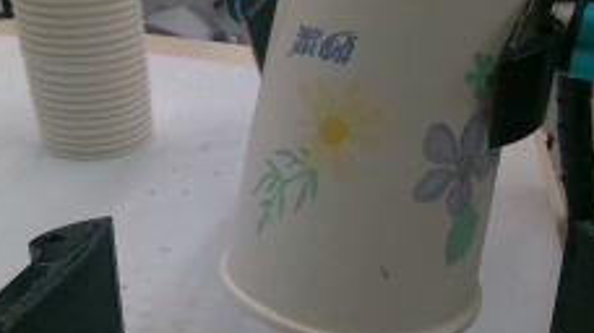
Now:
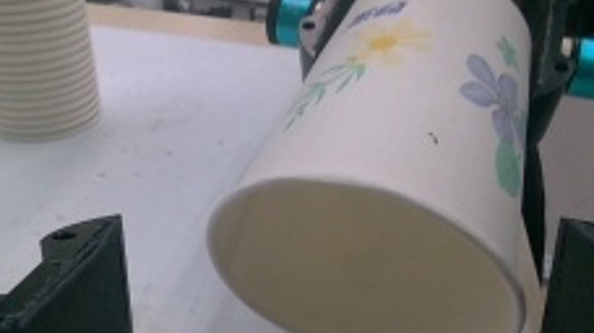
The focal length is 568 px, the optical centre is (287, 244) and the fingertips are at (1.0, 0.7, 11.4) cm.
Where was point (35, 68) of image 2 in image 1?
[93, 90]
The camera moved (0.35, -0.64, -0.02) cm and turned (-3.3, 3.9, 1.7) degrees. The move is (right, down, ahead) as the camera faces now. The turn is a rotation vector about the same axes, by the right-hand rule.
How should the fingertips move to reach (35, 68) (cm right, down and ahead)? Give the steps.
Match in image 1: (93, 90)
Lens distortion: small, but the point shifts too little to triangulate reliably
Estimated depth ≈ 31.2 cm
Right of the camera ≈ -14.0 cm
Down from the camera ≈ -9.7 cm
From the fingertips = (right, down, depth) − fingertips = (-14.0, -9.7, 31.2) − (1.0, 0.7, 11.4) = (-15.0, -10.4, 19.8) cm
Would closing now pinch that exact spot? no
